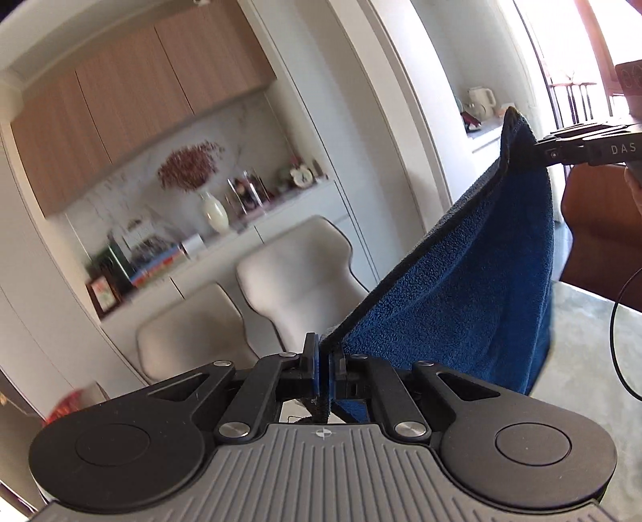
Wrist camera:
distance from camera to pixel (235, 267)? Report lengths in m. Just the number. 1.128
what depth is the vase at (215, 211) at
Report lengths in m. Just the number. 1.302
How far does the camera sit from pixel (131, 386)? Report lengths in m. Just the number. 1.154
What distance is pixel (432, 117) from the camera at? Report lengths in m. Just the number. 1.153
How far is pixel (264, 92) from where the picture was taken? Report lengths in m. Just the number. 1.365
I'm trying to figure out if pixel (222, 280) or pixel (211, 343) is closer to the camera. Which? pixel (211, 343)
If I'm looking through this camera, how far away is pixel (419, 227)? Report lengths in m. Just the number. 1.601
